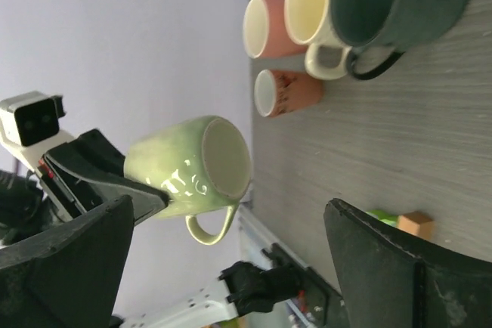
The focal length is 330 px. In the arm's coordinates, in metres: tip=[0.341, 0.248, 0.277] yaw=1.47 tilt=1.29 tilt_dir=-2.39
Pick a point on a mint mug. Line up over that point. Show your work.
Mint mug: at (190, 160)
Where the gripper would land: right of the image
Error right in the image ≈ -0.113 m
Error up in the image ≈ 0.001 m
Image right, in the arm's axes = (cos(yaw), sin(yaw)) = (cos(1.47), sin(1.47)) = (0.101, 0.995)
Image up, in the arm's axes = (-sin(yaw), cos(yaw)) = (-0.995, 0.101)
Move = error right · image right + error up · image up = -0.113 · (0.101, 0.995) + 0.001 · (-0.995, 0.101) = (-0.012, -0.112) m
Target = tip + move = (0.341, 0.248) + (-0.012, -0.112) = (0.329, 0.136) m
Length of the move = √((-0.012)² + (-0.112)²) = 0.113 m
Lined up before the move (within 0.02 m)? 0.113 ≥ 0.02, so no
